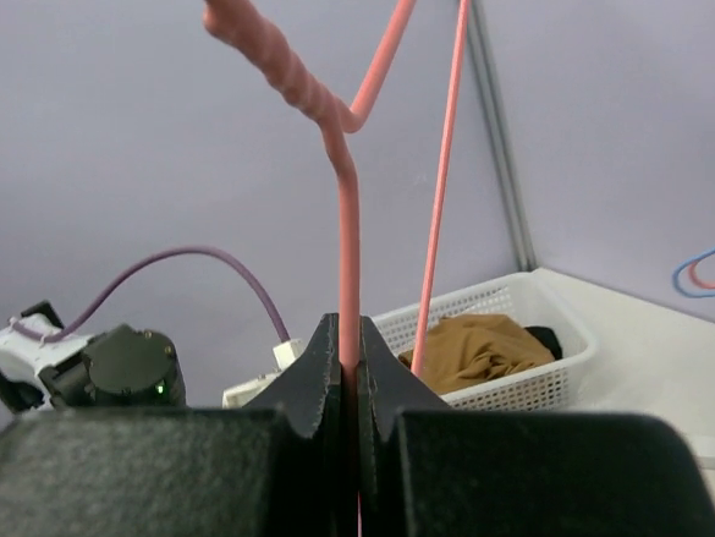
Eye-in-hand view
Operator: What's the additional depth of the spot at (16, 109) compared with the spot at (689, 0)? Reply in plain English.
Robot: In this image, the spot at (16, 109) is behind the spot at (689, 0) by roughly 9.3 centimetres.
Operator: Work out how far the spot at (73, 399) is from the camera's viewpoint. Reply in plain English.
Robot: The spot at (73, 399) is at a depth of 37.8 centimetres.
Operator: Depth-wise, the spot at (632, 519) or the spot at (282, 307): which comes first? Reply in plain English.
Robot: Of the spot at (632, 519) and the spot at (282, 307), the lower depth value goes to the spot at (632, 519).
